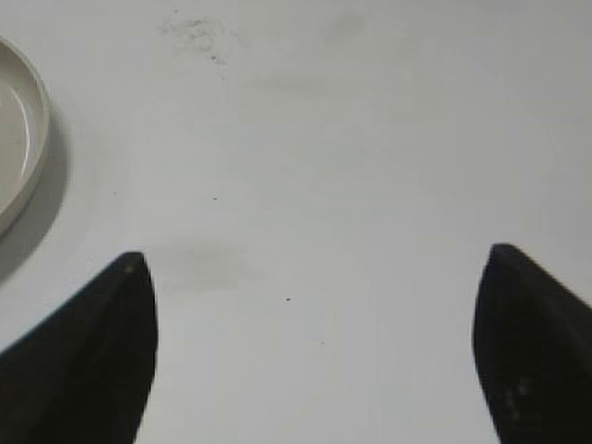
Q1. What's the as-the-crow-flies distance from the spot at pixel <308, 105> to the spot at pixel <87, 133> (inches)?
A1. 5.8 inches

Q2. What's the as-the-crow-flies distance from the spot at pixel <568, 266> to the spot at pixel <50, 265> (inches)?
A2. 11.4 inches

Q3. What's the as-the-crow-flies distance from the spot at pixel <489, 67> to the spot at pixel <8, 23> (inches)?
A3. 14.1 inches

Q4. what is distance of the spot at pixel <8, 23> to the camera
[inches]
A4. 19.8 inches

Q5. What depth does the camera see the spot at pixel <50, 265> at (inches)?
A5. 15.1 inches

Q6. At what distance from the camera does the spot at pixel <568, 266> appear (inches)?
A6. 14.7 inches

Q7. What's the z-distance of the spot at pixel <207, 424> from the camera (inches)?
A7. 13.1 inches

